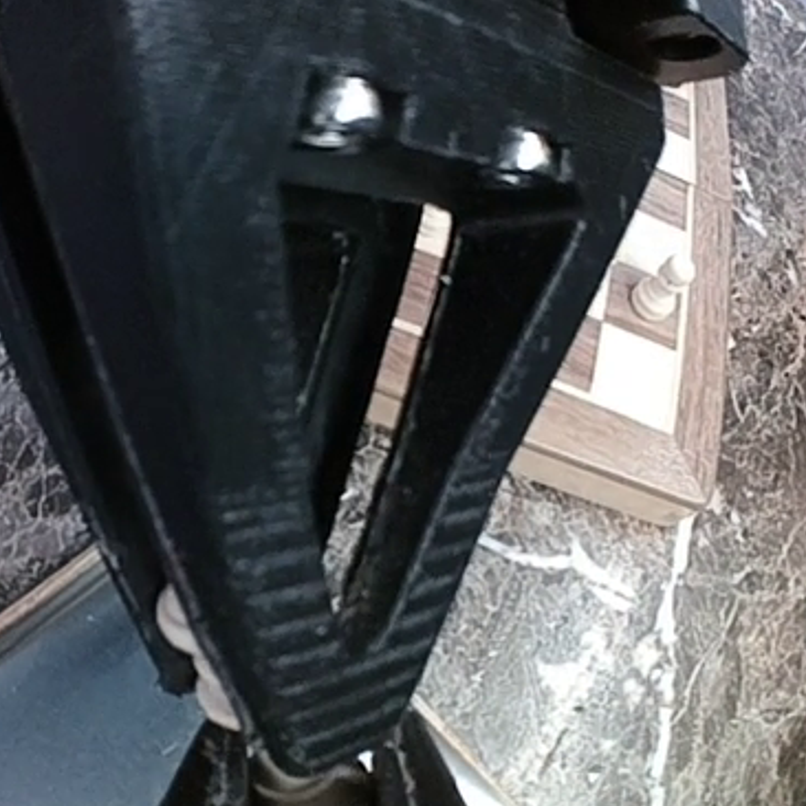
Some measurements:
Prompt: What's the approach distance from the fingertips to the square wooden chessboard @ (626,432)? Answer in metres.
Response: 0.140

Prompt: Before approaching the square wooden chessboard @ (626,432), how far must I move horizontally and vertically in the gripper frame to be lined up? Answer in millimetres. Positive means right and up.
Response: 106, -34

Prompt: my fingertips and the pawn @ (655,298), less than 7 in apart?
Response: no

